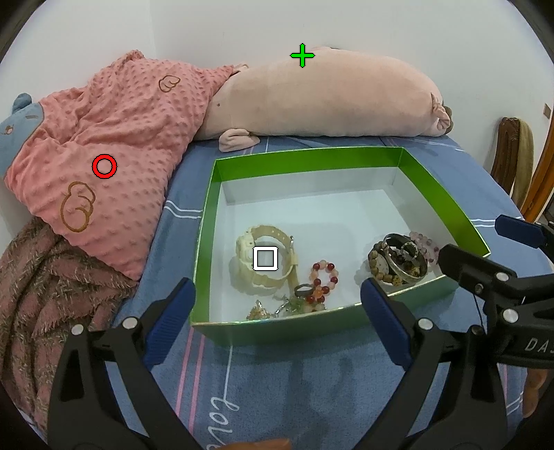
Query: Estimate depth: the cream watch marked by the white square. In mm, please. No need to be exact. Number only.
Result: 235
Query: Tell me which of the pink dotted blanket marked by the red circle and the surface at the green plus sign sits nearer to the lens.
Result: pink dotted blanket marked by the red circle
